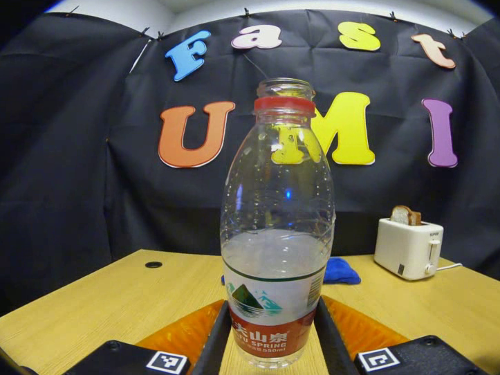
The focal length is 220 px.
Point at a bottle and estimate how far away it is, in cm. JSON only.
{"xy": [277, 207], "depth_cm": 9.4}
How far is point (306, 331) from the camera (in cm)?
12.3
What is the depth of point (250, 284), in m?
0.101
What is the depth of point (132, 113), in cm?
69.4
